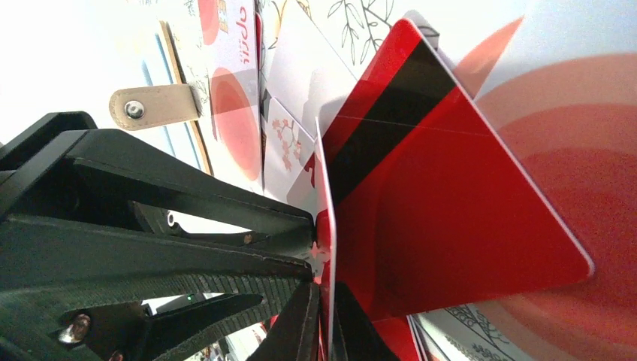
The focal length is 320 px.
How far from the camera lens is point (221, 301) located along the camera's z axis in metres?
0.105

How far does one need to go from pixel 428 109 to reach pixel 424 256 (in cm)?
3.5

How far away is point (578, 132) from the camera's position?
0.045 metres

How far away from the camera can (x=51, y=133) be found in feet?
0.391

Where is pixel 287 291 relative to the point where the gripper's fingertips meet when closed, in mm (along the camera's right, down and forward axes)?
(-11, -2, -1)

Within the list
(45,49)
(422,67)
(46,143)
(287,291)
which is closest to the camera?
(422,67)

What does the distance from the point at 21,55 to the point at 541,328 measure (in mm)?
770

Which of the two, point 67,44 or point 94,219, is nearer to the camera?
point 94,219

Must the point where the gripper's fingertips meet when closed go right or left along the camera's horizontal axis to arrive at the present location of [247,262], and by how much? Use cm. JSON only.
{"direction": "left", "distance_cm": 2.2}

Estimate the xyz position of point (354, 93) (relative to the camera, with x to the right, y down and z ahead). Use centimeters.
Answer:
(0.8, -2.2, 7.9)

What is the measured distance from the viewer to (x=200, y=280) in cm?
8.4

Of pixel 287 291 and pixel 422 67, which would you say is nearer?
pixel 422 67

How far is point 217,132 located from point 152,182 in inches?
3.42

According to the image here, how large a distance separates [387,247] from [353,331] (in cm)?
2.9

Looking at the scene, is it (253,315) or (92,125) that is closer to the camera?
(253,315)

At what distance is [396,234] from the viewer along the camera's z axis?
0.268 feet

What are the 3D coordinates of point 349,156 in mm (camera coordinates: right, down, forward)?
(8, -7, 88)

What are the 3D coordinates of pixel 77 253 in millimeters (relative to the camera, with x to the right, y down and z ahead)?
(-57, 16, 75)

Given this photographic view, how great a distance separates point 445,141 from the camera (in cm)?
6.2

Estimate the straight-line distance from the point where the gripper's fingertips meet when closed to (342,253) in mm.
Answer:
17

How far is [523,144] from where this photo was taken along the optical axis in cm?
5.1

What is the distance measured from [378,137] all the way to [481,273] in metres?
0.037

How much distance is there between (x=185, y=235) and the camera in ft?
0.438

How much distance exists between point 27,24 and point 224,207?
685 mm

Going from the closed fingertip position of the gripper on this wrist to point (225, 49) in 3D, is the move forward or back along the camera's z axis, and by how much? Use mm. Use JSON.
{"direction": "forward", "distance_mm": 38}

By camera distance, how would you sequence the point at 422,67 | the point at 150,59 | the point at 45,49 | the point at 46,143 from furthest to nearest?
1. the point at 45,49
2. the point at 150,59
3. the point at 46,143
4. the point at 422,67

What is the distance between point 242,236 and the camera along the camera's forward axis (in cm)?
12.1
